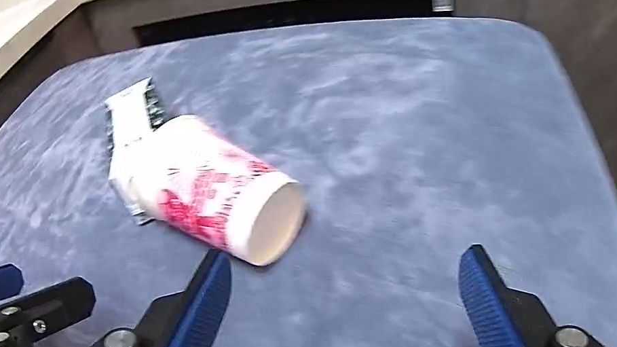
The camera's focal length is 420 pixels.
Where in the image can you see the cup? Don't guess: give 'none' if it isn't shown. (221, 197)
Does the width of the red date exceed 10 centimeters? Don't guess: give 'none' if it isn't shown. none
